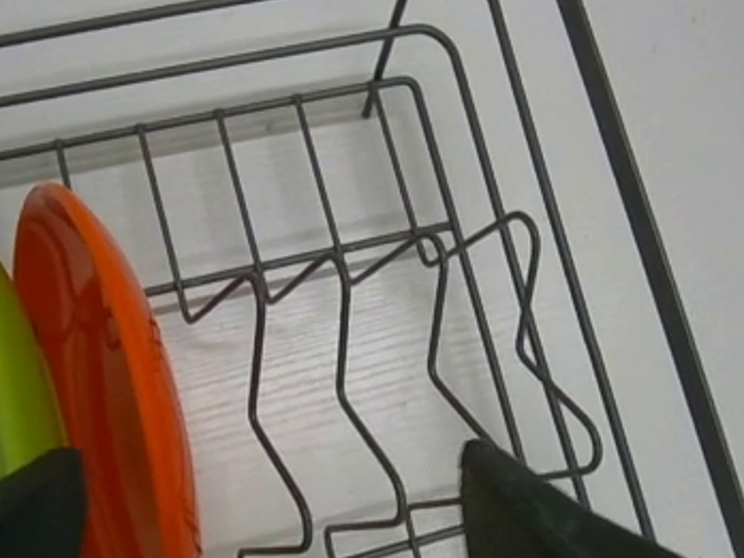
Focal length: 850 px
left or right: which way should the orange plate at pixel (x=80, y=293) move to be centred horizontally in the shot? right
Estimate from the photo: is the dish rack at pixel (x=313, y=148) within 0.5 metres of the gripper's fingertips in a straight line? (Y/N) Y
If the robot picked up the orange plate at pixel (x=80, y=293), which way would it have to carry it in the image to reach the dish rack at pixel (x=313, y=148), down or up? up
